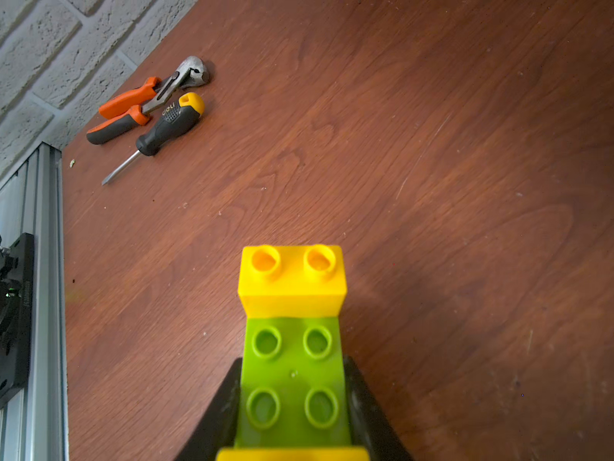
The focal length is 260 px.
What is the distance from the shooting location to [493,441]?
0.104 meters

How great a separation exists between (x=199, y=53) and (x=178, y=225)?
0.227 metres

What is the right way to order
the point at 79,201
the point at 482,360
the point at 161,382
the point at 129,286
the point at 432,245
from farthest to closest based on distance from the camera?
the point at 79,201
the point at 129,286
the point at 161,382
the point at 432,245
the point at 482,360

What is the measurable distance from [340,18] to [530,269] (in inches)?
9.14

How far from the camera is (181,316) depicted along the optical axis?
18.9cm

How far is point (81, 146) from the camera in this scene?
0.374 m

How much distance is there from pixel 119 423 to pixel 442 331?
0.720ft

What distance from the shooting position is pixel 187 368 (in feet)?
0.563

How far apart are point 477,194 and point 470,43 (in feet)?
0.337

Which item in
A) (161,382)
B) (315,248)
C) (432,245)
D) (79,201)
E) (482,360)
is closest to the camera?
(315,248)

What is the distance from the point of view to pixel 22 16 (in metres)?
0.350

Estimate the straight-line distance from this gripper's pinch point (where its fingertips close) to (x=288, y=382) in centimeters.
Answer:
1.9

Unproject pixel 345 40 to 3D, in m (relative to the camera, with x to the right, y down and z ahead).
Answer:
(0.032, -0.150, 0.217)

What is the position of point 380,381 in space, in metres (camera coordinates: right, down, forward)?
(0.034, 0.066, 0.125)

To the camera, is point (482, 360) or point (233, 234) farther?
point (233, 234)

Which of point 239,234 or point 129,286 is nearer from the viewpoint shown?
point 239,234

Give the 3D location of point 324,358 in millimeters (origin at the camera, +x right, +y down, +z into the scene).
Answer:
(5, 37, 82)

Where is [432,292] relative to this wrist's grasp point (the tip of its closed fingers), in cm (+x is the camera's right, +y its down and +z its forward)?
(6.4, -2.1, 3.3)

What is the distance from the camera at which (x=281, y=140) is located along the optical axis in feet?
0.681

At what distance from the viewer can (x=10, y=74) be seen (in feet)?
1.246

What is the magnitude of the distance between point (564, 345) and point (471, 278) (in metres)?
0.036

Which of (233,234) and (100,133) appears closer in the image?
(233,234)

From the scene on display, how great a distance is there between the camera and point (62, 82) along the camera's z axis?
0.416 m

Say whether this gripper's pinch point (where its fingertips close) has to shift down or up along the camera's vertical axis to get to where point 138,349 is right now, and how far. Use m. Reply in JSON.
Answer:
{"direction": "down", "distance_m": 0.037}

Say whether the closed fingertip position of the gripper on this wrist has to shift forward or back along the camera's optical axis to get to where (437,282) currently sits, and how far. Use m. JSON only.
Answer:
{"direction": "forward", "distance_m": 0.033}

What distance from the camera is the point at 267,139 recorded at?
215mm

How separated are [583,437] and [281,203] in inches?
6.71
